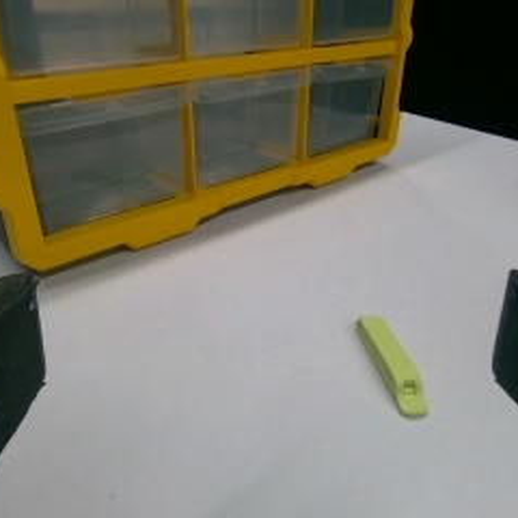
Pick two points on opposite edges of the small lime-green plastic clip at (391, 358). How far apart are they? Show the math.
Real size: about 5.9 cm
Edge pixels: (370, 318), (421, 415)
Size in pixels = sqrt((421 - 370)^2 + (415 - 318)^2) = 110 px
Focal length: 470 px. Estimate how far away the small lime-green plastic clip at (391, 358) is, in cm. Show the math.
Distance from the camera = focal length * real size / size in pixels = 470 * 5.9 / 110 = 25.2 cm
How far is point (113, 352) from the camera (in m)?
0.25
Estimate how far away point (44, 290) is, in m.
0.29
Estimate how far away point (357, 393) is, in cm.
23.1
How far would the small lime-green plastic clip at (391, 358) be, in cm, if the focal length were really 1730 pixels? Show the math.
Distance from the camera = focal length * real size / size in pixels = 1730 * 5.9 / 110 = 92.8 cm
